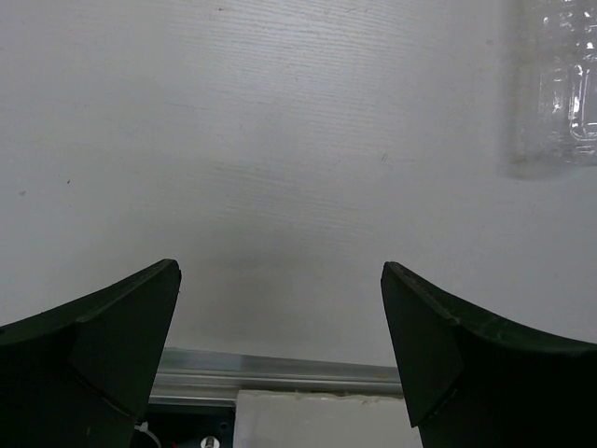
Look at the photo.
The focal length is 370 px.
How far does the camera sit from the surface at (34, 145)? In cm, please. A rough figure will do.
approximately 29 centimetres
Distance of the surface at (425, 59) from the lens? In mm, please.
approximately 289 millimetres
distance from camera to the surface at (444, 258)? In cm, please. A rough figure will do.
approximately 34 centimetres
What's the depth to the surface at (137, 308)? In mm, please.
approximately 113 millimetres
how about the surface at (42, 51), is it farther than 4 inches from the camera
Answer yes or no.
yes
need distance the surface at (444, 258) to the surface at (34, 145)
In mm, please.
approximately 361 millimetres
